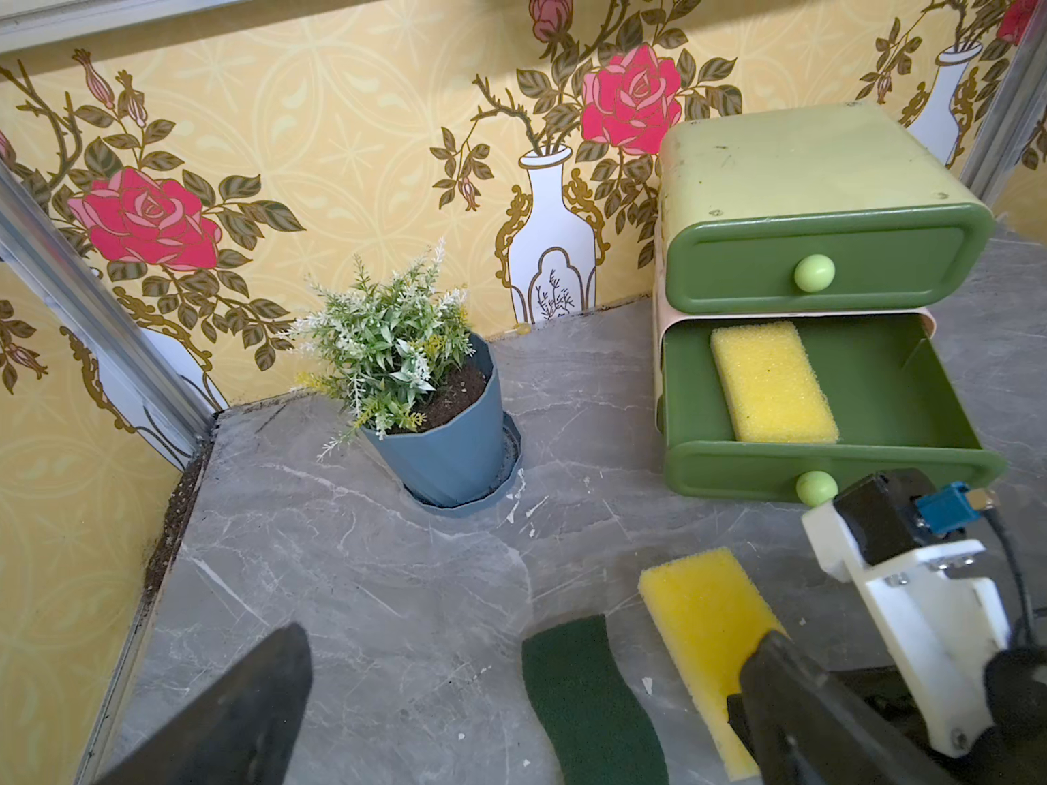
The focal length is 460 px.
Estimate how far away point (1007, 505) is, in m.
0.379
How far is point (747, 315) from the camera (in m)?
0.337
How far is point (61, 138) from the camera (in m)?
0.427
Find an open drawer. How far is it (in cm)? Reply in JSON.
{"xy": [888, 383], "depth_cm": 34.0}
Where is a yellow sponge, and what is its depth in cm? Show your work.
Location: (774, 383)
Edge pixels: (725, 399), (815, 374)
Size in the image = √((815 − 725)² + (399 − 374)²) = 93 px
Actual size ≈ 6.4 cm
Distance from the camera = focal length × actual size / size in the image = 460 × 6.4 / 93 = 31.7 cm
